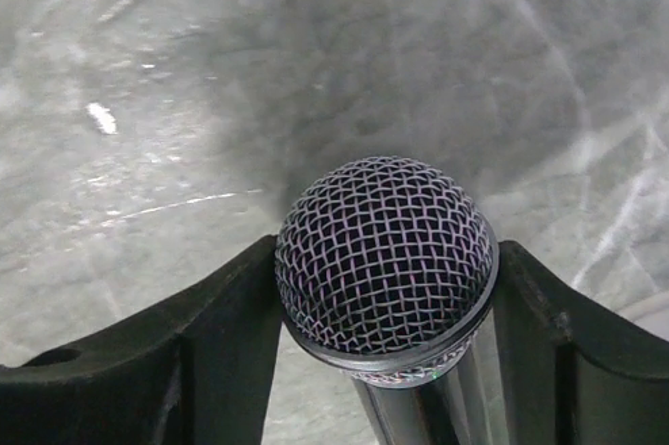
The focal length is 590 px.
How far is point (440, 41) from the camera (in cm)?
13.5
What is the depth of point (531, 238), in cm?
17.6
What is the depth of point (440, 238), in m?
0.128
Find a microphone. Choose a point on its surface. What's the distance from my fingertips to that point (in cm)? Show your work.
Where the fingertips would meet: at (392, 251), depth ≈ 14.9 cm
Microphone: at (386, 241), depth ≈ 12.5 cm
Forward = object depth − fingertip depth = 12.5 − 14.9 = -2.4 cm
Right of the fingertips ≈ 0.0 cm
Down from the fingertips ≈ -0.5 cm
Straight-line distance = √(forward² + right² + down²) = √((-2.4)² + 0.0² + (-0.5)²) = 2.5 cm
